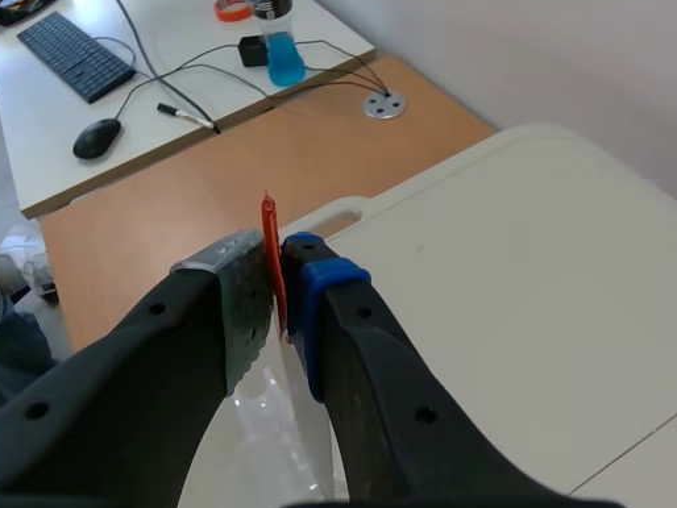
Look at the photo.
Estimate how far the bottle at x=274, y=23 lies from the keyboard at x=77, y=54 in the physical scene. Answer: Roughly 50.1 cm.
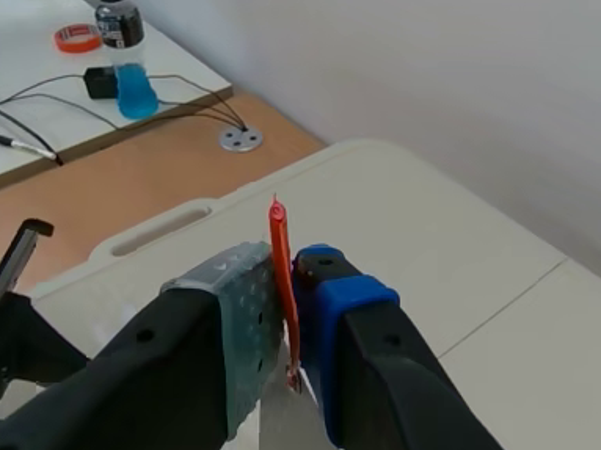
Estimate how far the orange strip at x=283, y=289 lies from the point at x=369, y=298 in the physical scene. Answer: Roughly 2.6 cm.
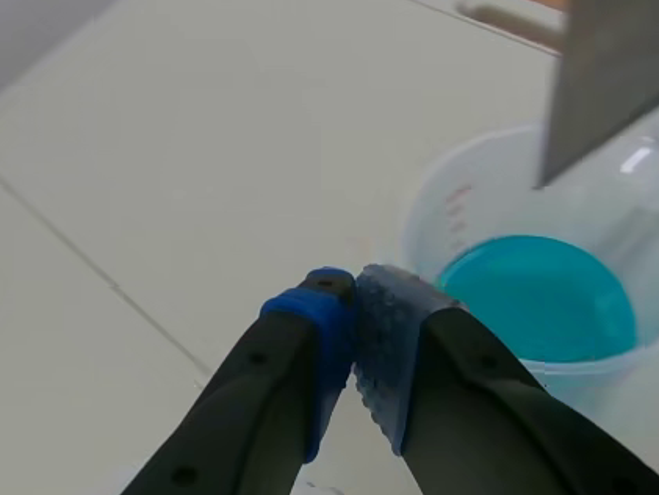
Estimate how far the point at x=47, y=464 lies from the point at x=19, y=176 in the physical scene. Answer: Roughly 18.9 cm.
